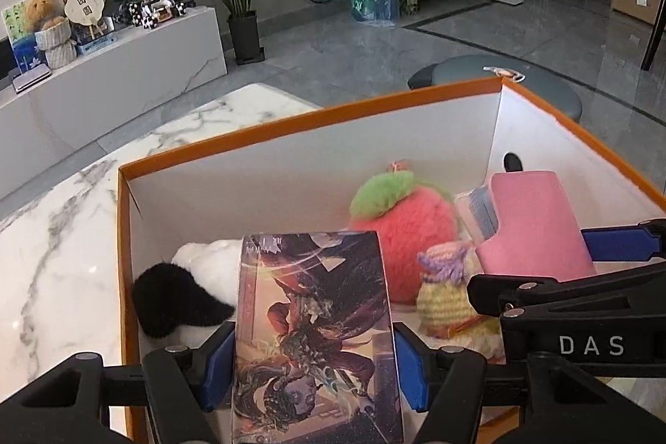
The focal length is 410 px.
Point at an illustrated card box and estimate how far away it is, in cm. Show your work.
Location: (316, 369)
Opposite edges: (236, 340), (393, 338)
Apparent size = √((393 - 236)² + (340 - 338)²) = 157 px
Physical size ≈ 5.3 cm
Depth = focal length × physical size / apparent size = 410 × 5.3 / 157 = 13.8 cm
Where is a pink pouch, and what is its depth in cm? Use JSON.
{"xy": [537, 239], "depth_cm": 17.9}
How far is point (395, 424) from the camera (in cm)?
11.9
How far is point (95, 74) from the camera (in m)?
1.230
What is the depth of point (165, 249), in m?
0.288
